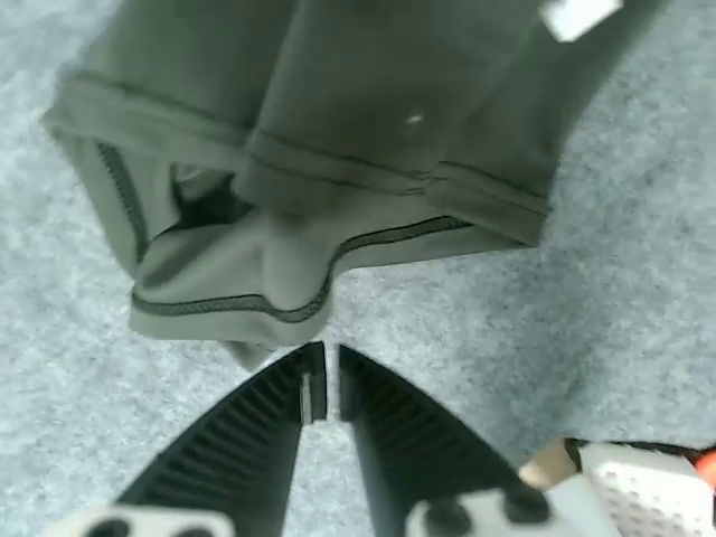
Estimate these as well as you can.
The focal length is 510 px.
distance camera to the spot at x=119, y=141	0.169 m
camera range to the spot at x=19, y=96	0.168 m
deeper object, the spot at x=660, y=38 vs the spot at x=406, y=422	the spot at x=660, y=38
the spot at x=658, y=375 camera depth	0.210 m
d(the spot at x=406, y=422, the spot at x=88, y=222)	0.144 m
